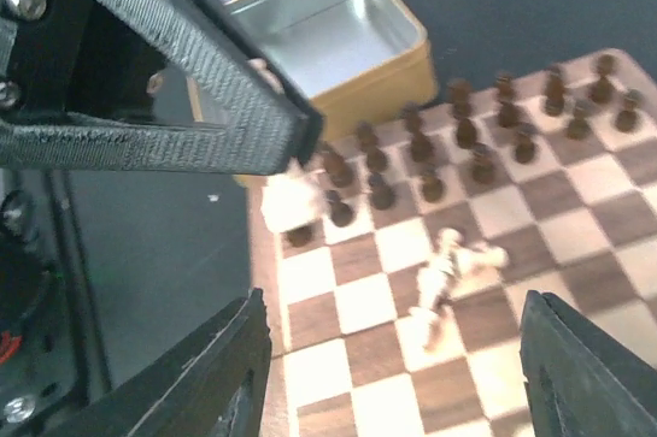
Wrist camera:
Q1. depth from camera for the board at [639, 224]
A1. ~25.5 centimetres

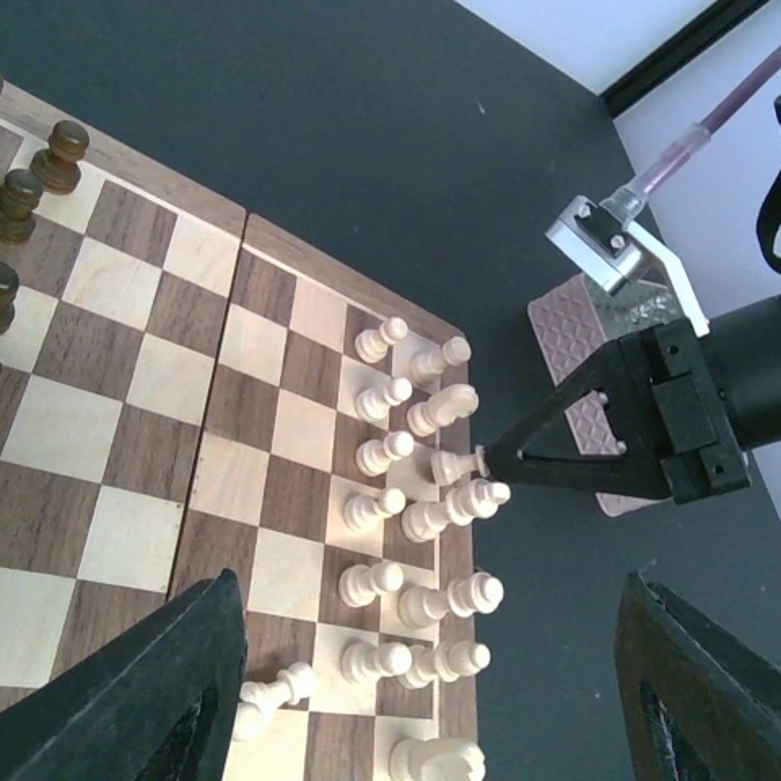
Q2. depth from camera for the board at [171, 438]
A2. ~22.9 centimetres

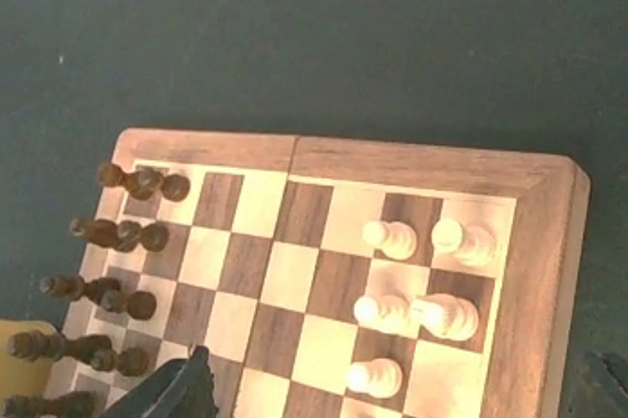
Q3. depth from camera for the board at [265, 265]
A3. ~34.8 centimetres

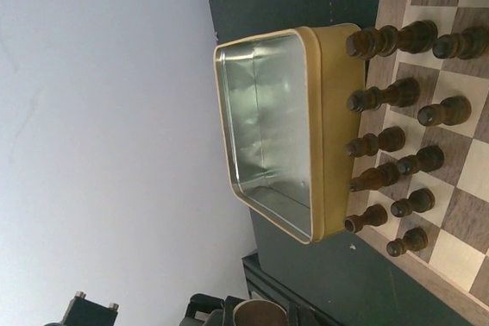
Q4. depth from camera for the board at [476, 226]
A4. ~19.4 centimetres

